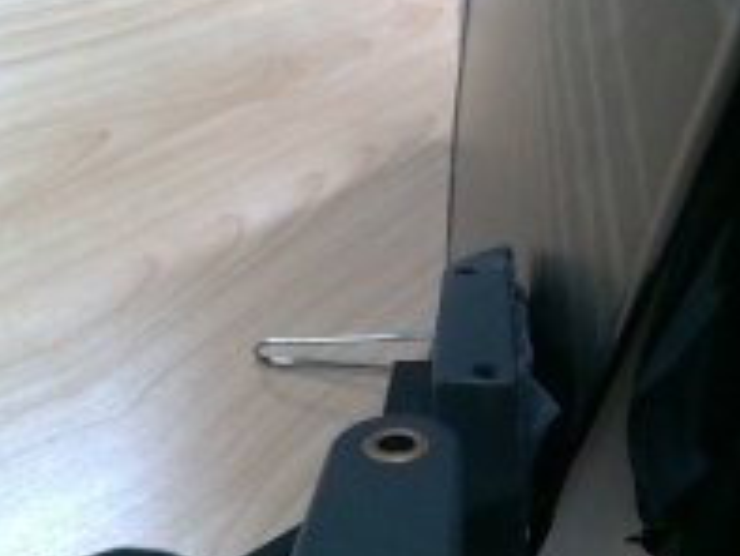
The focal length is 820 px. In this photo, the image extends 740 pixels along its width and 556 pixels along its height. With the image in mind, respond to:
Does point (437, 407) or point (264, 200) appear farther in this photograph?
point (264, 200)

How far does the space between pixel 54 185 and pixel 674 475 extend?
1.009 ft

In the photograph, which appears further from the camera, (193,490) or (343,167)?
(343,167)

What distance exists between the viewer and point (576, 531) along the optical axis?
0.087 meters

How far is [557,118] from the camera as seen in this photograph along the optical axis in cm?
10.3

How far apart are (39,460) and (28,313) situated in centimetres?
5.5

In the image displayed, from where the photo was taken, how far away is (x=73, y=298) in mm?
309

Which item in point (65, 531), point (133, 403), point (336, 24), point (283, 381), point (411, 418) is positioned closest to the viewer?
point (411, 418)

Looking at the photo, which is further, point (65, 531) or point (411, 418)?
point (65, 531)

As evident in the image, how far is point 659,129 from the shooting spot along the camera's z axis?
6.1cm

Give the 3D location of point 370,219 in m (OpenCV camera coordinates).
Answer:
(0.001, -0.026, 0.377)

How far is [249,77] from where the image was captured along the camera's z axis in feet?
1.339

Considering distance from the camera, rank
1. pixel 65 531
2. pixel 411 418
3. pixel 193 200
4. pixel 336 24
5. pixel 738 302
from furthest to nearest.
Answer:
1. pixel 336 24
2. pixel 193 200
3. pixel 65 531
4. pixel 411 418
5. pixel 738 302

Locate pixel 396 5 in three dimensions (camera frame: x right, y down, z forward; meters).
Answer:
(0.017, -0.159, 0.485)

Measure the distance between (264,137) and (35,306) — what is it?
13.1cm

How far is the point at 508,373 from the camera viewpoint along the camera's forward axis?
0.276ft

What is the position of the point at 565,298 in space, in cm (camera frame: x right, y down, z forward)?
(2.2, 0.2, 9.0)

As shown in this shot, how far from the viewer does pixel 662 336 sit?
6.4 cm

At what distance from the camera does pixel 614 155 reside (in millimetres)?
73

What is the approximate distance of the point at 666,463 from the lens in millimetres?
72

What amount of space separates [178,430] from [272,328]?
5.6 centimetres

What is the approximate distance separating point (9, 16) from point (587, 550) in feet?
1.222
